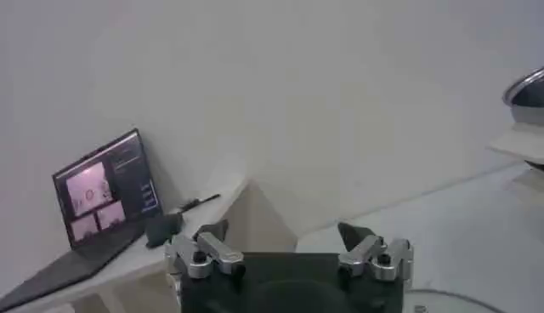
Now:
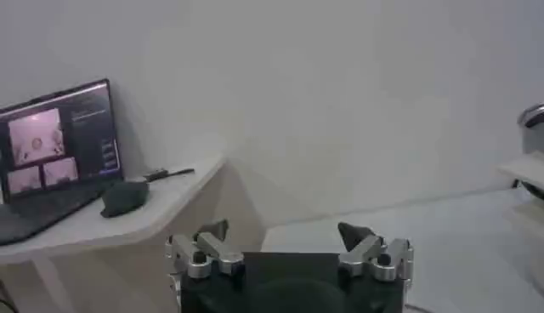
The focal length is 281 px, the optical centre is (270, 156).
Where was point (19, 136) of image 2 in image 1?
[75, 190]
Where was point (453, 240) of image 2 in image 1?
[478, 221]
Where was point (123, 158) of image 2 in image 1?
[160, 195]
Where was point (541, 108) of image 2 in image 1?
[527, 80]
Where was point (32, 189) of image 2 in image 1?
[92, 233]
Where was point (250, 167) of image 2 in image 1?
[272, 183]
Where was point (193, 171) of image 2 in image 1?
[219, 196]
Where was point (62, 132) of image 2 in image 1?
[107, 181]
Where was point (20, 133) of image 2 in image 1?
[76, 187]
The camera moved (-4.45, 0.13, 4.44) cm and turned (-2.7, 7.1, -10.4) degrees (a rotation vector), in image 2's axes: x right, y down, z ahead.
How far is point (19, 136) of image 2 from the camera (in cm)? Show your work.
In image 1: (75, 190)
Lens distortion: small
Without the rotation = (75, 190) rotated by (2.7, -7.1, 10.4) degrees = (17, 137)
Disparity in x = 17 - 19 = -2 px, too small to triangulate
Estimated depth: about 69.2 cm
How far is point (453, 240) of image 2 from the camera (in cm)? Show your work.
In image 1: (478, 221)
Lens distortion: small
Without the rotation = (478, 221) rotated by (2.7, -7.1, 10.4) degrees = (414, 233)
Disparity in x = 414 - 453 = -39 px
Pixels from centre = 414 - 270 = 144 px
Depth = (focal length * move right - pixels from centre * move ahead) / disparity = (281 * (-4.45) - 144 * 4.44) / (-39) = (-1250.45 - 639.36) / (-39) = -1889.81 / (-39) = 48.5 cm
